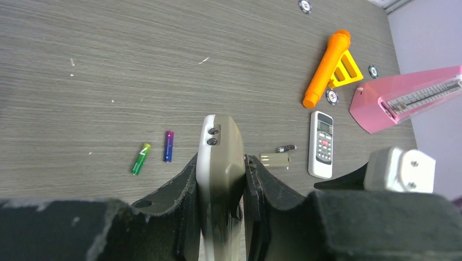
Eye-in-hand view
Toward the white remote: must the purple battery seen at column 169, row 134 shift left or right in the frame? Right.
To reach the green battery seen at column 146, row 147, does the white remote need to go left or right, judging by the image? Left.
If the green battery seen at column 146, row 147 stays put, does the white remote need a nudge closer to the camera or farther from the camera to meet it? Closer.
